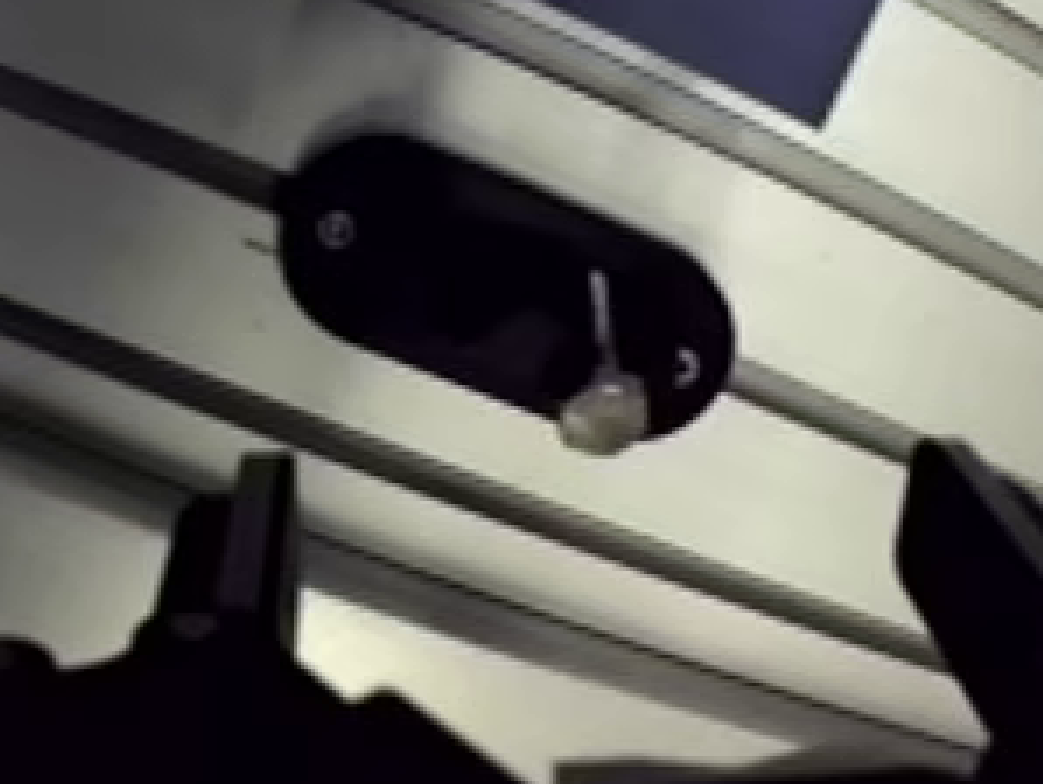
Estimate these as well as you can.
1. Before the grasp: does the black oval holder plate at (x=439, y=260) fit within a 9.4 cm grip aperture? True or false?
true
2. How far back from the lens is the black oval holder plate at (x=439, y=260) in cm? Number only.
28.3
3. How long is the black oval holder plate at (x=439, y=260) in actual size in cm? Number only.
10.4
